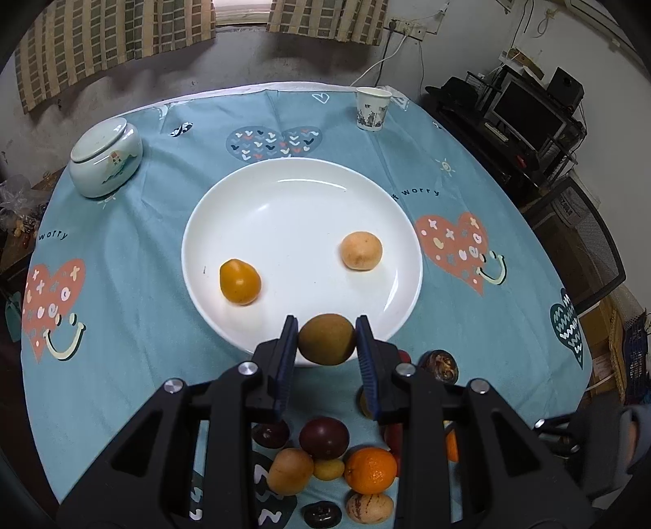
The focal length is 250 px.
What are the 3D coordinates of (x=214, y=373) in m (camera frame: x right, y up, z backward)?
(-0.099, -0.103, -0.190)

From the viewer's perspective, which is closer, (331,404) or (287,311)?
(331,404)

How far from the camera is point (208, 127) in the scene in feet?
1.218

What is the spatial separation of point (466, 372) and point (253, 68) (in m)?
1.145

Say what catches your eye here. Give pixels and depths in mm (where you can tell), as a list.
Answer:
- white plate [293, 183]: 309 mm
- lidded ceramic jar [106, 161]
- yellow-orange fruit [239, 281]: 207 mm
- pale orange fruit [361, 250]: 255 mm
- brown-green kiwi [326, 342]: 111 mm
- paper cup [372, 108]: 410 mm

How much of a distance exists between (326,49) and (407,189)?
89.3cm

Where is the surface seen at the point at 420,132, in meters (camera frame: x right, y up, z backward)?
(0.216, 0.286, -0.486)

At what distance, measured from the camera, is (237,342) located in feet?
0.603

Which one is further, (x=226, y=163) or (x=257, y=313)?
(x=226, y=163)

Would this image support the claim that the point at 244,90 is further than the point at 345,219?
Yes

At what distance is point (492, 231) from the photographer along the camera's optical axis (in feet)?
1.191

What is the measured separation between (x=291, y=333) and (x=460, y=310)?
10.02 inches

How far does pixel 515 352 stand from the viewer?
25.5 cm

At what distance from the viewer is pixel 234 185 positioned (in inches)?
10.90

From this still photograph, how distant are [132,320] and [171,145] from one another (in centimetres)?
29.6

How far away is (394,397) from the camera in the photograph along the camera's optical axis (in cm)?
6.6

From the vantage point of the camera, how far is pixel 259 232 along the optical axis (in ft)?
0.899

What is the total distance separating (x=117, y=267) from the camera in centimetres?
21.4
